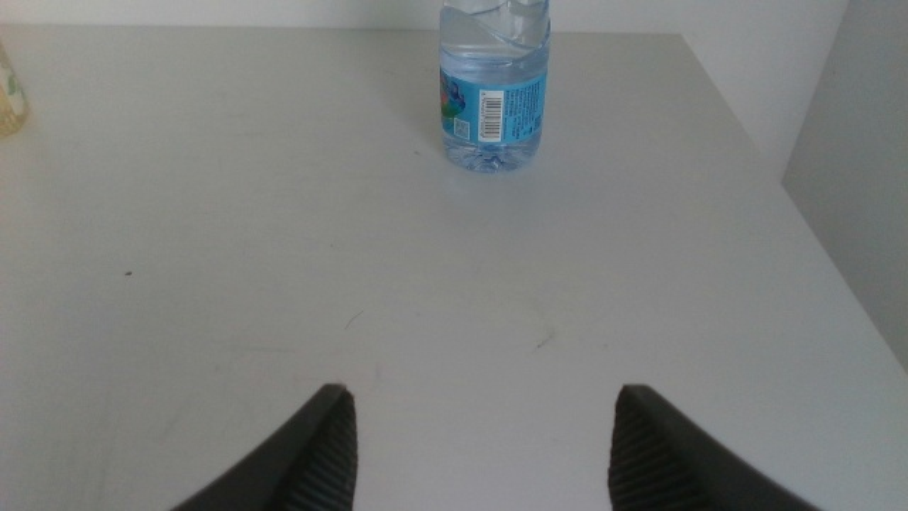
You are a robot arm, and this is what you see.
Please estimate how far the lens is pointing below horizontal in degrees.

40°.

